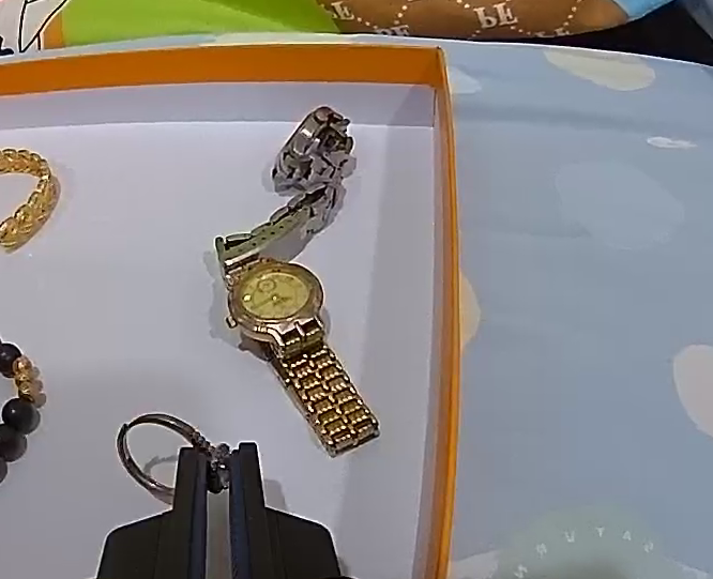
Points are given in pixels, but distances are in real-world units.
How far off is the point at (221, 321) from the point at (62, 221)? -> approx. 2.9 inches
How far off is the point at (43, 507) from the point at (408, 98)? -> approx. 6.7 inches
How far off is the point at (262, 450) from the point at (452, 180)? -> approx. 3.1 inches
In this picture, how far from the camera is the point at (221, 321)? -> approx. 6.7 inches
